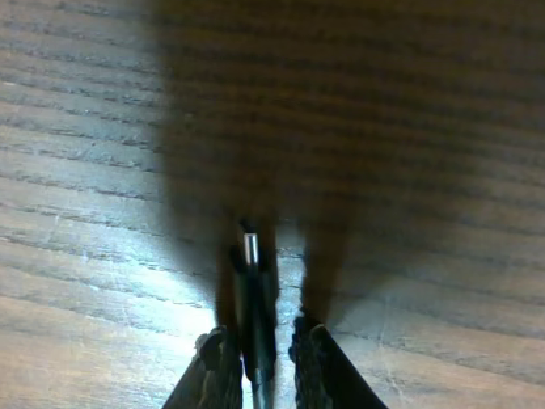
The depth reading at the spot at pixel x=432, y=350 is 3.8 inches.
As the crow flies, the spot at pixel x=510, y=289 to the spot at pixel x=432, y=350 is 0.9 inches.
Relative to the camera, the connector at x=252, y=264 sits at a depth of 3.4 inches.
